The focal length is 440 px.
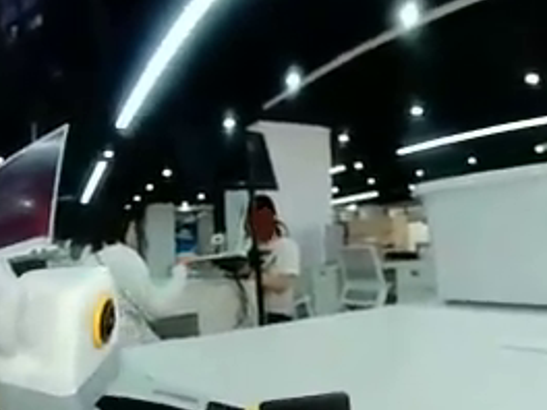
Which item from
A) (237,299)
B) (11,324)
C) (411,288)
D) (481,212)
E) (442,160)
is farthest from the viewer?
(442,160)

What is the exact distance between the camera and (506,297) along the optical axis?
2.560 feet

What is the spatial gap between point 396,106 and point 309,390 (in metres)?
5.217

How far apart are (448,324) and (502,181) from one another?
1.035 ft

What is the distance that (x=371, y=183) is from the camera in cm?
529.2

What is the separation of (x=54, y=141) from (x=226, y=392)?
27.01 inches

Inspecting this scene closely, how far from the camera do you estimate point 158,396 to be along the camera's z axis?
222 mm

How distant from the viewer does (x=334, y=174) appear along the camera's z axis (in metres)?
5.503

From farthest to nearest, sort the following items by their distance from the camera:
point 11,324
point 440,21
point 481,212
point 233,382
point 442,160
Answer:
point 442,160
point 440,21
point 481,212
point 233,382
point 11,324

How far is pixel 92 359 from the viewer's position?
0.187 m

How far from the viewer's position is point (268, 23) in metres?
3.596

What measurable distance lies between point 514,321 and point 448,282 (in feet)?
0.958

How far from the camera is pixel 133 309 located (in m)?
1.571

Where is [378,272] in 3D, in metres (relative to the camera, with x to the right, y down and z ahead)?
(0.812, 0.519, 3.304)

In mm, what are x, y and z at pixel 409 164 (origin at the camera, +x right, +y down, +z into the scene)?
(1631, -528, 5191)

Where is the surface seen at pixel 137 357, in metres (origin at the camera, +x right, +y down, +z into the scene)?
(-0.210, 0.213, 0.604)

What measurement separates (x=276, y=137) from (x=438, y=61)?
82.28 inches

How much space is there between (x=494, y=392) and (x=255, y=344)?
397 mm

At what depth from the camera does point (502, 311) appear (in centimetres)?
74.0

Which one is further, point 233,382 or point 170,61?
point 170,61

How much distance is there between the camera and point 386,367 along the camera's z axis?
0.440 meters

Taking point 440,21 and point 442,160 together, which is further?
point 442,160
